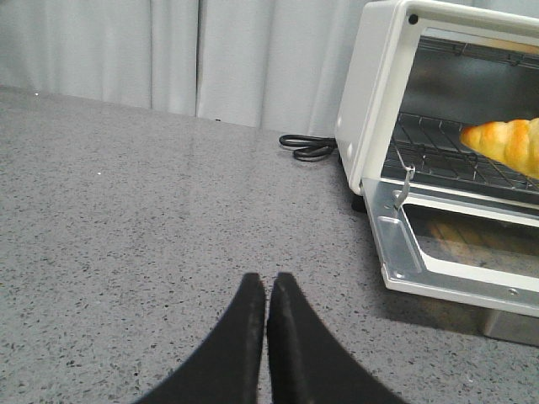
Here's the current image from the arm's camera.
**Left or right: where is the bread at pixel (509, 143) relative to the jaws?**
Right.

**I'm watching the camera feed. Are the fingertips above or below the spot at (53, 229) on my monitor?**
Below.

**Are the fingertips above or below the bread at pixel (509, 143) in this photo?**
Below.

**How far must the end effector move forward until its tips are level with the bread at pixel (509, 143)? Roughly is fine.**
26 centimetres.

